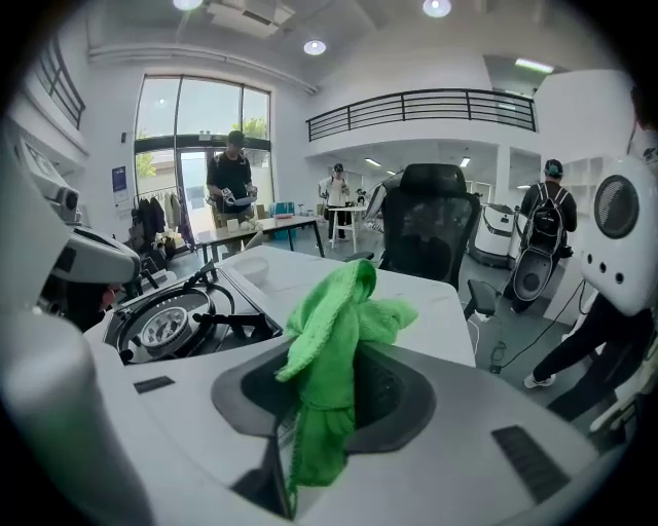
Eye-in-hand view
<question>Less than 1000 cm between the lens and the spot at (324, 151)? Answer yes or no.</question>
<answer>yes</answer>
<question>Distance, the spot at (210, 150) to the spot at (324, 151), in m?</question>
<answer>3.182 m</answer>
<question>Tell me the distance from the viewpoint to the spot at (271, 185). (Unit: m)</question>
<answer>4.392 m</answer>
